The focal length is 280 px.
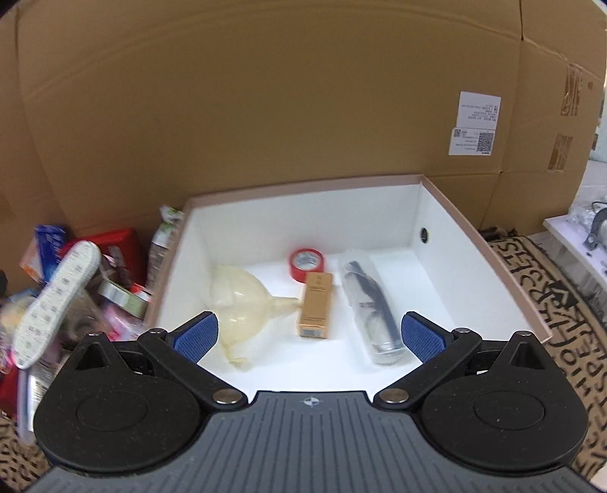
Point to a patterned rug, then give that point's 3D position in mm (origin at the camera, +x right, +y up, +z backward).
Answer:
[549, 303], at (347, -82, -300)

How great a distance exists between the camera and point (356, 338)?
29.7cm

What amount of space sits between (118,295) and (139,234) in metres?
0.106

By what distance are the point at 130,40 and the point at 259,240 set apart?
29.8cm

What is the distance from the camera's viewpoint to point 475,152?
0.333m

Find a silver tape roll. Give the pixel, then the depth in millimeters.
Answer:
[121,298], 268 millimeters

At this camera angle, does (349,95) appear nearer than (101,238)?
Yes

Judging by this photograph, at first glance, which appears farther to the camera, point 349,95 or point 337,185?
point 337,185

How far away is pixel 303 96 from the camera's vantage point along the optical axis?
0.878 feet

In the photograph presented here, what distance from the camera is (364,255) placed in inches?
14.74

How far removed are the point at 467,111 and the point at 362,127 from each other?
5.78 inches

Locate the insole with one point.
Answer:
[57, 299]

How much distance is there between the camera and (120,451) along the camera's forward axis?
0.102 ft

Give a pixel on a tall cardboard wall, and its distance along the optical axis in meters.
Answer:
(265, 113), 0.274 meters

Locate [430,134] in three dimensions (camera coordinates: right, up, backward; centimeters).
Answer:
(14.6, 14.0, -31.1)

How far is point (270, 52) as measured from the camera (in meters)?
0.231

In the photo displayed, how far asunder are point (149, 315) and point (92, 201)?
23.4 centimetres

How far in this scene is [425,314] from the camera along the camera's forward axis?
1.029 ft

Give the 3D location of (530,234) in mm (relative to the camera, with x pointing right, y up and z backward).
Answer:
(466, 27, -476)

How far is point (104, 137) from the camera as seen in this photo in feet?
0.820

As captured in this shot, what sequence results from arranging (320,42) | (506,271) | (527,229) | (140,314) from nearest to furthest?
(506,271) < (320,42) < (140,314) < (527,229)

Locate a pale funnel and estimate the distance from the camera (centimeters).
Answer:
[242, 296], 30.4 centimeters

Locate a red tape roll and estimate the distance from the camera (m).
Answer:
(307,261), 0.369 m
